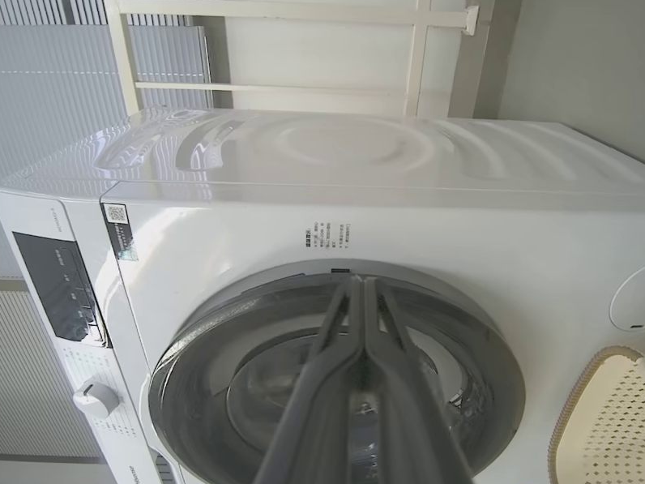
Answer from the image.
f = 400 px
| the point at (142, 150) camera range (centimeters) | 49.6 |
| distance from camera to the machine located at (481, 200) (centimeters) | 38.1 |
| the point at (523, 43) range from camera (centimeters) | 82.3 |
